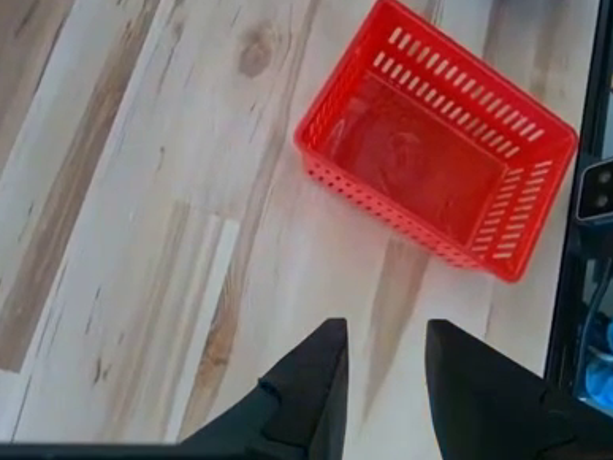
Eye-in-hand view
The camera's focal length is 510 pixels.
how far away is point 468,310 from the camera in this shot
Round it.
around 34 centimeters
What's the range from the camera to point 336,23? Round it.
around 36 centimeters
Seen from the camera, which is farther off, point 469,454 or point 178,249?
point 178,249
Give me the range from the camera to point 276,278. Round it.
around 32 centimeters
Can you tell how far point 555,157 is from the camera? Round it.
around 32 centimeters
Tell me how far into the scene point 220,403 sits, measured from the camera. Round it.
around 31 centimeters
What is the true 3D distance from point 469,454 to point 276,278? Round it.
around 25 centimeters
